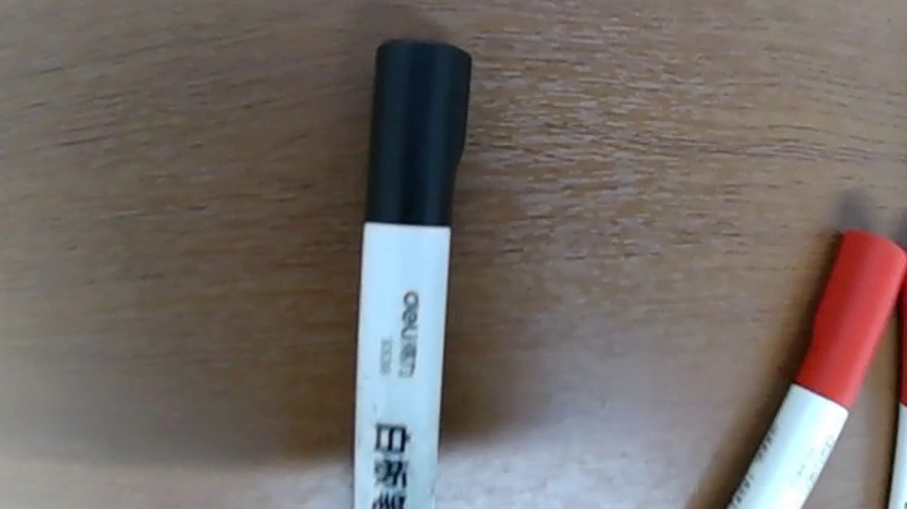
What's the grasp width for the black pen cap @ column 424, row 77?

About 0.015 m.

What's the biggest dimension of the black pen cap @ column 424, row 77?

About 0.030 m.

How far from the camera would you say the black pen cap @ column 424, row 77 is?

About 0.101 m.

